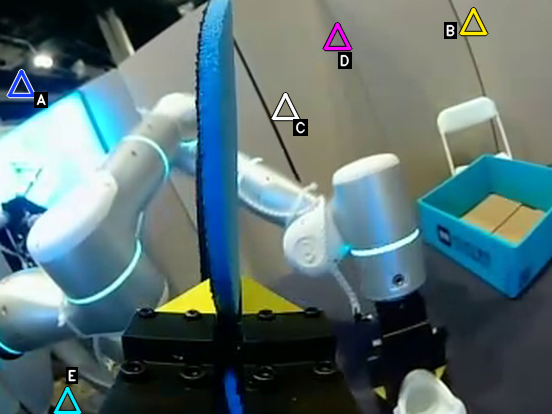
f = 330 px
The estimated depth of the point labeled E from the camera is 6 ft.
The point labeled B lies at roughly 5 ft from the camera.
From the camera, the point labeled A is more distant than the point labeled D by 7 ft.
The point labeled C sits 6 ft from the camera.
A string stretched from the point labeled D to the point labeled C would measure 2 ft.
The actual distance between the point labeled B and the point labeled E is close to 13 ft.
